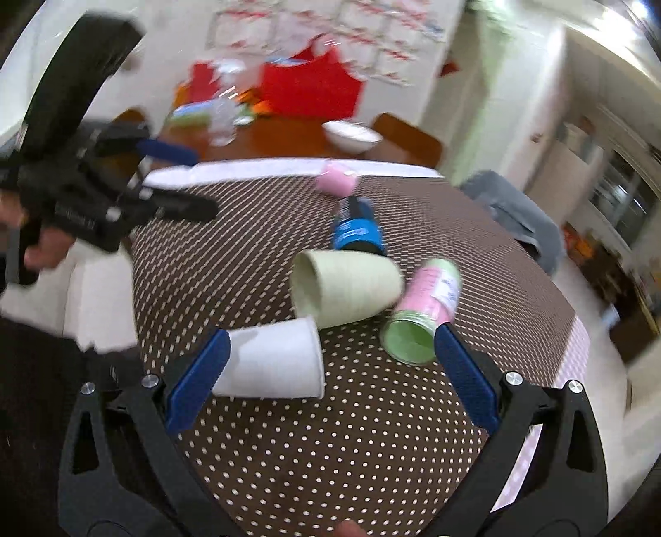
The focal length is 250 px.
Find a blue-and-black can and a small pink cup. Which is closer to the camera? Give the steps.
Blue-and-black can: pixel (356, 228), depth: about 31.5 cm
Small pink cup: pixel (338, 181), depth: about 44.8 cm
Compare the depths: 31.5 < 44.8
Closer to the camera: blue-and-black can
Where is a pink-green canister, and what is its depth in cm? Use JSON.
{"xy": [428, 305], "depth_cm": 25.7}
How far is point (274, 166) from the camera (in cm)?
52.9
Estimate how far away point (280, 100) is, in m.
0.803
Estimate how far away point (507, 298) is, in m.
0.398
